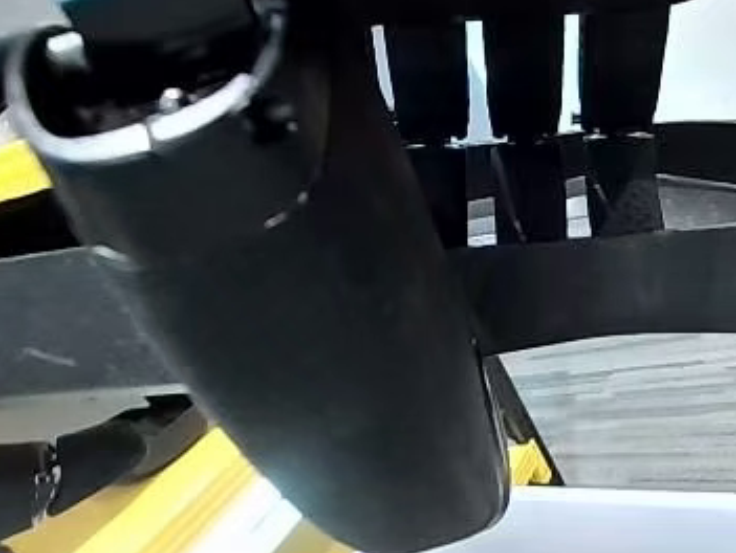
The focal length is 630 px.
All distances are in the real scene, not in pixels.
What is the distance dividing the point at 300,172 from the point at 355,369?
27 millimetres

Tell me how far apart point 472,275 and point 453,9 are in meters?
0.042

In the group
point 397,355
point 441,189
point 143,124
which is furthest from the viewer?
point 441,189

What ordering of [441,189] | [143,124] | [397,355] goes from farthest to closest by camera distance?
[441,189]
[397,355]
[143,124]

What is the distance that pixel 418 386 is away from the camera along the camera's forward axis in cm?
8.5

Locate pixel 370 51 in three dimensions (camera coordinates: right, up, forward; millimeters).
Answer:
(0, 29, 80)

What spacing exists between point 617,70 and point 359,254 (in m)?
0.064

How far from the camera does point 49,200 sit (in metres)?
0.182

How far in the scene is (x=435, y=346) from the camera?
85 mm

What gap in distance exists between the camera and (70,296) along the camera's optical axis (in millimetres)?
125

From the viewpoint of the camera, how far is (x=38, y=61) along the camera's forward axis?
0.218 feet

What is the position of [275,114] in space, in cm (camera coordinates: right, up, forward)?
(-0.9, 1.6, 6.2)

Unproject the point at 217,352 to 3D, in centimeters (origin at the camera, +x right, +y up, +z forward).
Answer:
(-1.7, -0.9, 7.7)

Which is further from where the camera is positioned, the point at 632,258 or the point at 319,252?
the point at 632,258

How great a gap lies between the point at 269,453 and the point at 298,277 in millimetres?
32

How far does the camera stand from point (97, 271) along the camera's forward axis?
0.121 meters

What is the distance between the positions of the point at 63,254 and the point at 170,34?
7.2 centimetres

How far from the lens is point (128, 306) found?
7.6 centimetres

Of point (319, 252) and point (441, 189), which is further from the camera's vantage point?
point (441, 189)

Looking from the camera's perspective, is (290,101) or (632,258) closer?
(290,101)

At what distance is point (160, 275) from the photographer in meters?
0.071

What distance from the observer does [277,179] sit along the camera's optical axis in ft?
0.214

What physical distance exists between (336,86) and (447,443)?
0.053m
